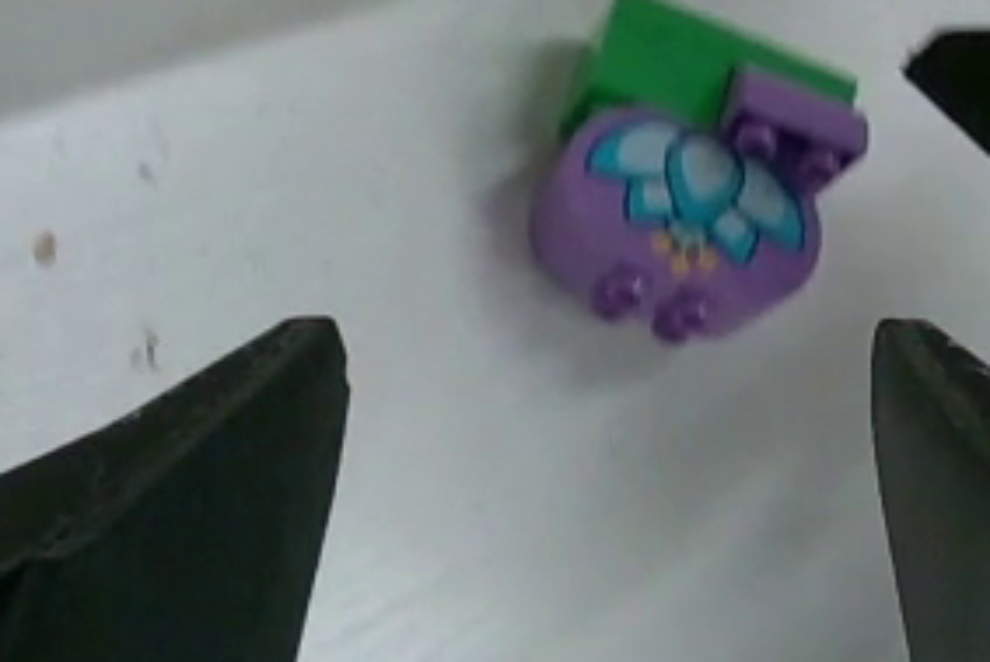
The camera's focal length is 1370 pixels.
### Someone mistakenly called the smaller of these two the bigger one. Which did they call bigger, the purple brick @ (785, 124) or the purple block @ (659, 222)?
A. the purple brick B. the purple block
A

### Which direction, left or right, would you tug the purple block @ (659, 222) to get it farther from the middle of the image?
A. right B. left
A

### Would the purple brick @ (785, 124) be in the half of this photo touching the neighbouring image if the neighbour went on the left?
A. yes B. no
B

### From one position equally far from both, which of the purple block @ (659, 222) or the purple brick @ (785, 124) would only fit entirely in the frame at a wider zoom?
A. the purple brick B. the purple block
B

